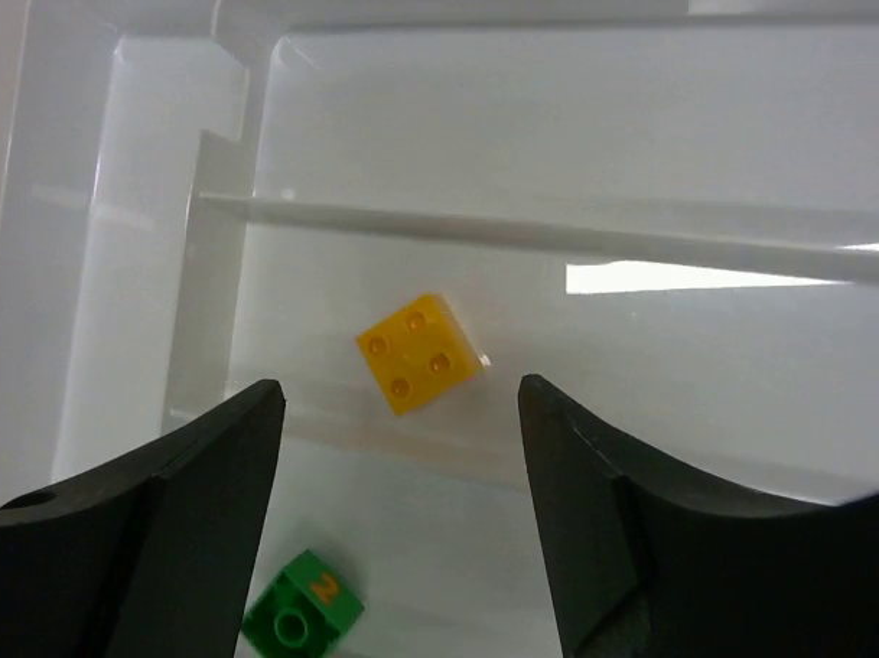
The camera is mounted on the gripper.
How far forward until the jaws are level with the yellow brick at (414, 352)? Give it in millimeters. Answer in JSON.
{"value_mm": 33}
Could you tell me how far to the left or right the yellow brick at (414, 352) is from the fingers? Give it in millimeters. Answer in JSON. Positive means right.
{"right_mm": 4}
